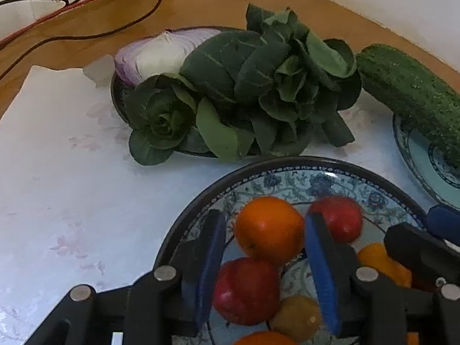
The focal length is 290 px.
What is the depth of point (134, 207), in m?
0.154
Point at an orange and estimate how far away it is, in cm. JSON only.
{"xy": [268, 228], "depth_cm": 12.0}
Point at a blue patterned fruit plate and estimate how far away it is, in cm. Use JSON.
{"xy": [299, 180], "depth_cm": 17.6}
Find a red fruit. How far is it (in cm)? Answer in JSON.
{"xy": [247, 285], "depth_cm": 10.9}
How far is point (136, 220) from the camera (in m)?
0.149
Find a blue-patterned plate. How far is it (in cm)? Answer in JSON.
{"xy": [450, 184], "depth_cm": 21.1}
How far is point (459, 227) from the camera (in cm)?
12.7
